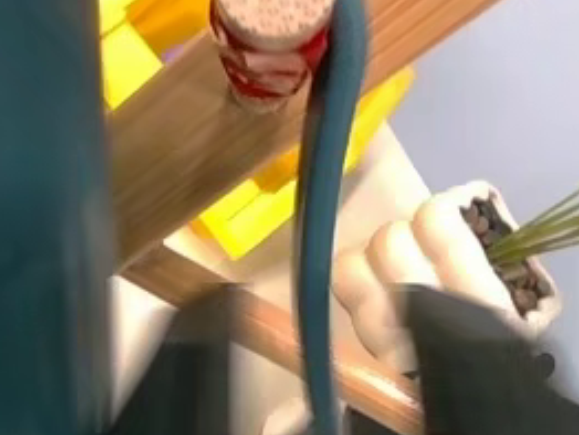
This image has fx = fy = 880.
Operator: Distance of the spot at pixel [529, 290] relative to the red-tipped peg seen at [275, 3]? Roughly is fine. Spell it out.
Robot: Sixteen inches
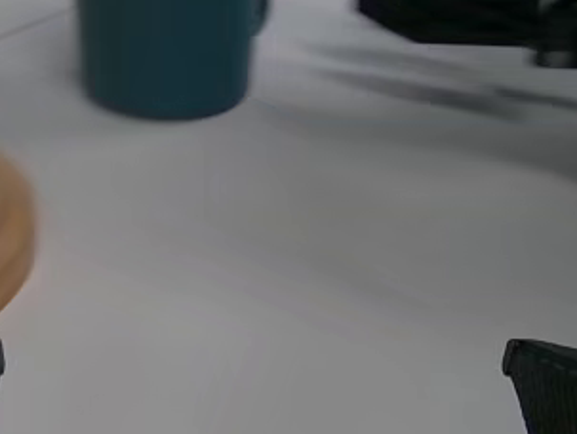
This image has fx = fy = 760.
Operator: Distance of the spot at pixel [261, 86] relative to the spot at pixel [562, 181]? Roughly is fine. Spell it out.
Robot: Five inches
